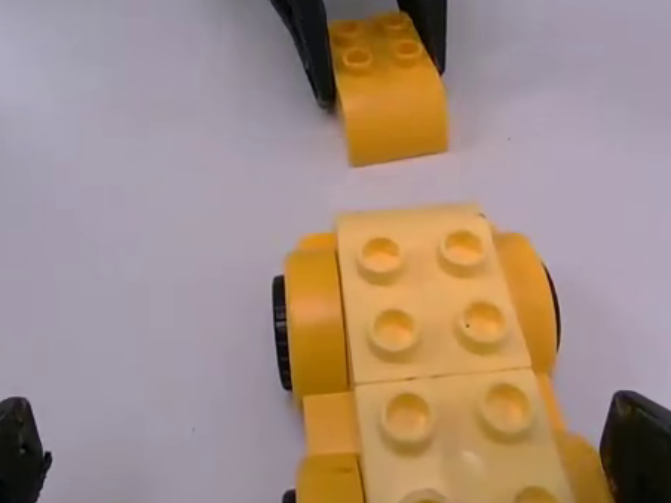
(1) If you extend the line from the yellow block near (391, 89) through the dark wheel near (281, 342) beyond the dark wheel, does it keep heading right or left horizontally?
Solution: left
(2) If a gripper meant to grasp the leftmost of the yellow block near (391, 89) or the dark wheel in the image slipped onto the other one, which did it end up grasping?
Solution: the yellow block
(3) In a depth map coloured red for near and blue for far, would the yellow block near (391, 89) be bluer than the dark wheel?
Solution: yes
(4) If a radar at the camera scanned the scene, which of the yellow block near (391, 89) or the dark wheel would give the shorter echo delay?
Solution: the dark wheel
